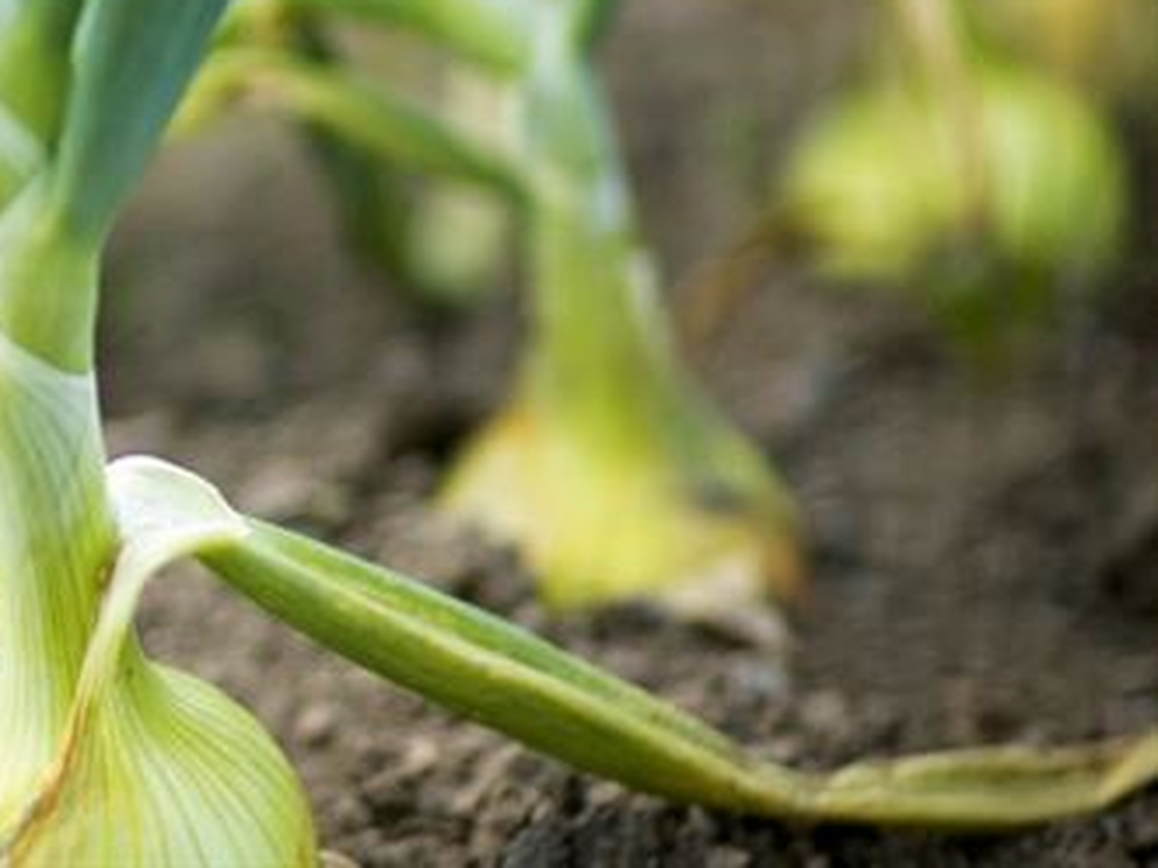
Planning a pinch grasp on the base of onion plant located at 963,190: how wide is it (cm)?
8.0
Tell me the distance from the viewpoint to the base of onion plant located at 963,190. Report lengths in cm.
106.7
